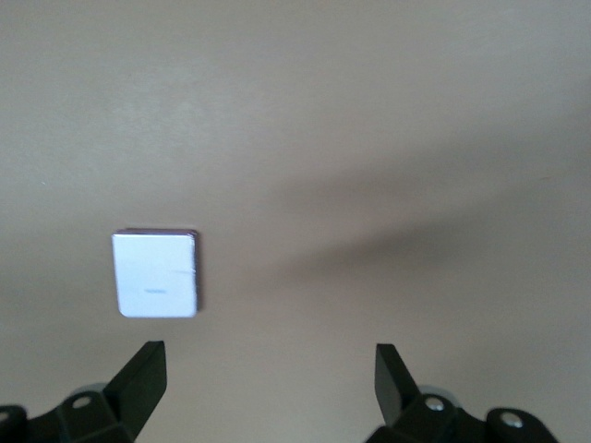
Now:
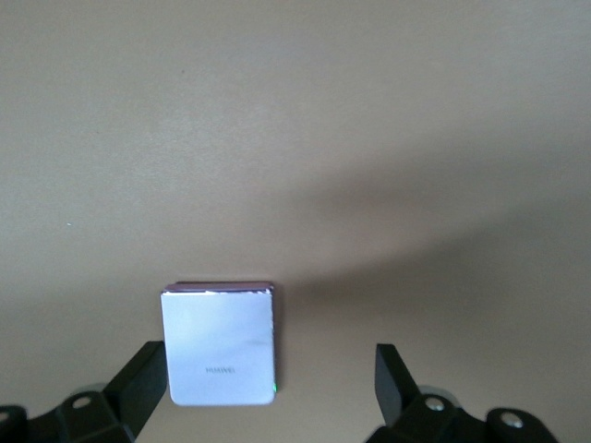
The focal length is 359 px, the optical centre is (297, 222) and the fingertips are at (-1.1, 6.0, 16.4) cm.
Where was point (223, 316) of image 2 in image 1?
[158, 252]
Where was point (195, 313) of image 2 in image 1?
[137, 250]
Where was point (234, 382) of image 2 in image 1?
[165, 300]
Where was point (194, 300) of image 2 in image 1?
[137, 240]
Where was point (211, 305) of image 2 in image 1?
[150, 244]
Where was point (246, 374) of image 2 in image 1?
[174, 294]
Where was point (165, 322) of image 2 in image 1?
[116, 256]
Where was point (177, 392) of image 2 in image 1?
[125, 307]
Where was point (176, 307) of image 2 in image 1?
[124, 245]
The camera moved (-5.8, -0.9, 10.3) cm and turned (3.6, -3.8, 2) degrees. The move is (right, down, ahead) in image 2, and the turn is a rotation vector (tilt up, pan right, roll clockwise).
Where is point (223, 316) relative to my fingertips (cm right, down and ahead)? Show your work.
Match in image 1: (158, 252)
Lens distortion: small
Without the rotation = (158, 252) rotated by (-3.6, 3.8, -2) degrees = (185, 278)
Parallax in x = 185 − 223 = -38 px
Pixels from centre = 185 − 297 = -112 px
Depth = (focal length × move right − pixels from centre × move ahead) / parallax = (359 × (-5.8) − (-112) × 10.3) / (-38) = (-2082.2 − (-1153.6)) / (-38) = -928.6 / (-38) = 24.4 cm
Right of the camera = (x − centre x) × depth / focal length = (223 − 297) × 24.4 / 359 = -5.0 cm
Down from the camera = (y − centre y) × depth / focal length = (316 − 222) × 24.4 / 359 = 6.4 cm
From the fingertips = (right, down, depth) − fingertips = (-5.0, 6.4, 24.4) − (-1.1, 6.0, 16.4) = (-3.9, 0.4, 8.0) cm
Would closing now pinch that exact spot? no
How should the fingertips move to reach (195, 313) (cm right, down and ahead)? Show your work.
Match in image 1: (137, 250)
Lens distortion: small
Without the rotation = (137, 250) rotated by (-3.6, 3.8, -2) degrees = (165, 277)
Parallax in y = 277 − 313 = -36 px
Pixels from centre = 277 − 222 = 55 px
Depth = (focal length × move down − pixels from centre × move ahead) / parallax = (359 × (-0.9) − 55 × 10.3) / (-36) = (-323.1 − 566.5) / (-36) = -889.6 / (-36) = 24.7 cm
Right of the camera = (x − centre x) × depth / focal length = (195 − 297) × 24.7 / 359 = -7.0 cm
Down from the camera = (y − centre y) × depth / focal length = (313 − 222) × 24.7 / 359 = 6.3 cm
From the fingertips = (right, down, depth) − fingertips = (-7.0, 6.3, 24.7) − (-1.1, 6.0, 16.4) = (-5.9, 0.3, 8.3) cm
Would closing now pinch that exact spot? no
